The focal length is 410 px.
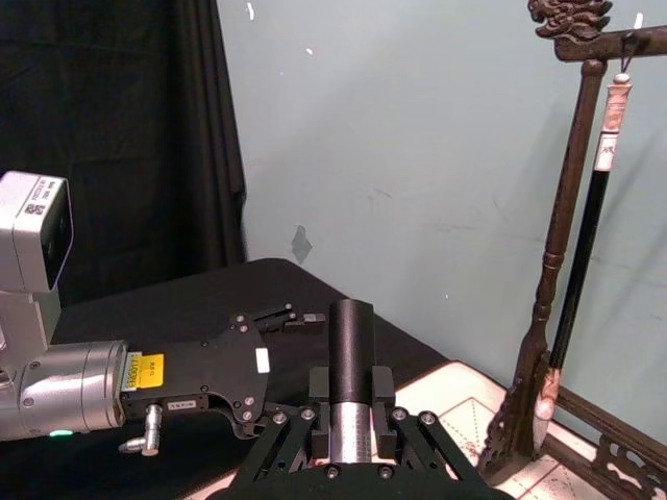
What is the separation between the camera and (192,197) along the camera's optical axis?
2.724ft

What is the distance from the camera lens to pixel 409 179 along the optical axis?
51.4 cm

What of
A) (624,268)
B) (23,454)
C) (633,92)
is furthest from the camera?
(23,454)

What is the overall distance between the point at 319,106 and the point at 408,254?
0.27 meters

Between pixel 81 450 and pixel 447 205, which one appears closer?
pixel 81 450

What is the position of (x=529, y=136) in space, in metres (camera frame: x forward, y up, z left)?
(0.383, 0.107, -0.187)

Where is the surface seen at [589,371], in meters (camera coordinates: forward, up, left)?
(0.380, -0.113, -0.241)

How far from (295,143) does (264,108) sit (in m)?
0.12

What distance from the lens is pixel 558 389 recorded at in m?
0.28

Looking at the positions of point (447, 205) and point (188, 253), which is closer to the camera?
point (447, 205)

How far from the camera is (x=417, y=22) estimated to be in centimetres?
45.1

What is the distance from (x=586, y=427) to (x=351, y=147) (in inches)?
16.86

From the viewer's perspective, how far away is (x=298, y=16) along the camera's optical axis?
0.61 m

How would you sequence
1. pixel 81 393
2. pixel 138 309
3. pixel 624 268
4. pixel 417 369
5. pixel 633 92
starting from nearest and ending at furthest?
pixel 81 393
pixel 633 92
pixel 624 268
pixel 417 369
pixel 138 309

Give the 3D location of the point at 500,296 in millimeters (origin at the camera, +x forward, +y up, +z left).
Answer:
(440, -49, -183)

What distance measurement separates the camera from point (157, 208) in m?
0.83

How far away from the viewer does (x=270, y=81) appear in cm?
72.0

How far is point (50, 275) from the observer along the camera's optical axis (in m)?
0.19

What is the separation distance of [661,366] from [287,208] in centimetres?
58.5

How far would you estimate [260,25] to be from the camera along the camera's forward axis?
708 millimetres

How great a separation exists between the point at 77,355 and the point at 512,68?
1.402ft

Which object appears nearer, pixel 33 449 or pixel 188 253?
pixel 33 449

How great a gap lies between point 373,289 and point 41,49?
2.121ft
